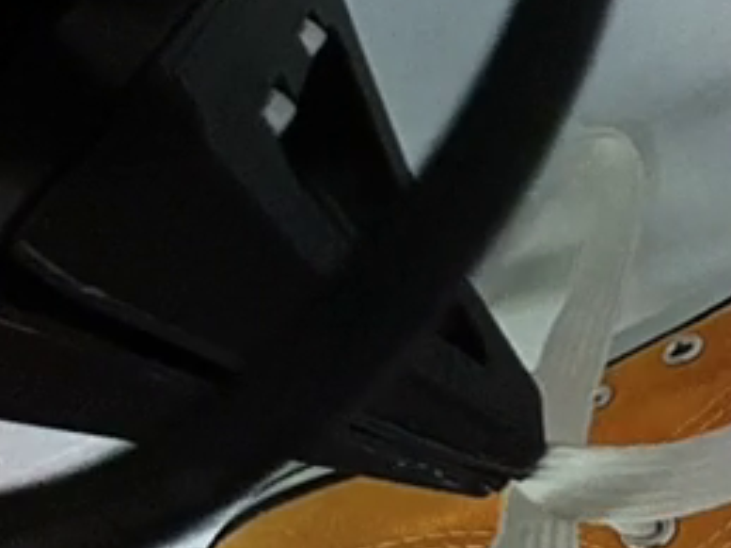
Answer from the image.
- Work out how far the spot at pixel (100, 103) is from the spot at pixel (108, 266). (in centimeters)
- A straight line from the spot at pixel (100, 103) to the spot at pixel (108, 266) would be 1.7 cm long.
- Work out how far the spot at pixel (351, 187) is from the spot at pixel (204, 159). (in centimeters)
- A straight line from the spot at pixel (351, 187) to the spot at pixel (204, 159) would be 5.2 cm long.
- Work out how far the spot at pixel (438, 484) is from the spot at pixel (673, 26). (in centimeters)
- A straight line from the spot at pixel (438, 484) to the spot at pixel (673, 26) would be 13.5 cm long.
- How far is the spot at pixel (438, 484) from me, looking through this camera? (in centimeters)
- Looking through the camera, the spot at pixel (438, 484) is about 12.8 cm away.
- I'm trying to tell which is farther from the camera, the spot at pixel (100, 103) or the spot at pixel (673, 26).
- Ranking the spot at pixel (100, 103) and the spot at pixel (673, 26) by depth, the farther comes out as the spot at pixel (673, 26).
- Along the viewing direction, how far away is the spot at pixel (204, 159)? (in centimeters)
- The spot at pixel (204, 159) sits 8.2 cm from the camera.
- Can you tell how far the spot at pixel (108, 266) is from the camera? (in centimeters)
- Along the camera's viewing axis, the spot at pixel (108, 266) is 8.8 cm out.
